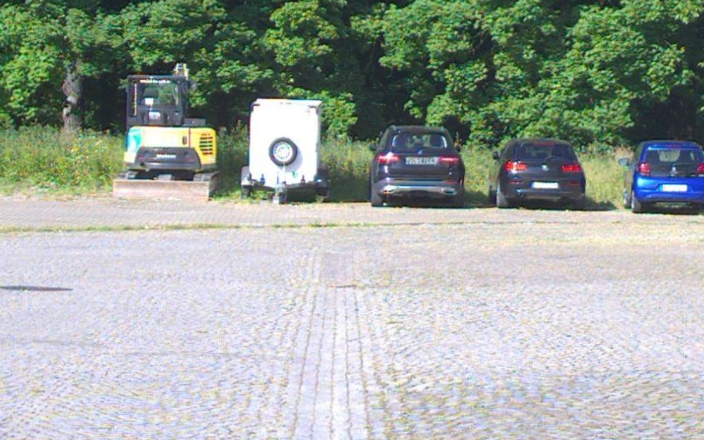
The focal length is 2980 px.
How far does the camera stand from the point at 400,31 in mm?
73584

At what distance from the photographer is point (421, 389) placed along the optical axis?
1794 centimetres

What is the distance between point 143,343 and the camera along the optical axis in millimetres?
21321

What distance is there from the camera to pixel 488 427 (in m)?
15.6

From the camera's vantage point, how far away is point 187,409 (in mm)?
16478

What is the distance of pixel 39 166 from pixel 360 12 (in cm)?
1189

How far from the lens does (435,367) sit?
19496 millimetres

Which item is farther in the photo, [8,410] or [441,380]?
[441,380]

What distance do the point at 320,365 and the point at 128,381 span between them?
7.40 feet

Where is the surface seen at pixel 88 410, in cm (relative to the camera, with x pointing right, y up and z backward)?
(-143, -102, -1619)

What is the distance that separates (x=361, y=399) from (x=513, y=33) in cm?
6269

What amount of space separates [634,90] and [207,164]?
14173 mm

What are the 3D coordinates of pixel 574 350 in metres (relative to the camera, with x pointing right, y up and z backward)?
(1.56, -0.91, -20.89)

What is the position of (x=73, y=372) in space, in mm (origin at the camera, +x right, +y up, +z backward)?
(-1719, -936, -18411)

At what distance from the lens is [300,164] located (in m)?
60.8

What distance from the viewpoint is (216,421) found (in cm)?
1595

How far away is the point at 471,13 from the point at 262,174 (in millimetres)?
13979

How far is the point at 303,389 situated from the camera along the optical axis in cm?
1801

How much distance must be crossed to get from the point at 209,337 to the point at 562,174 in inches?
1474

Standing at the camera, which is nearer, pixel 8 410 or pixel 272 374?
pixel 8 410
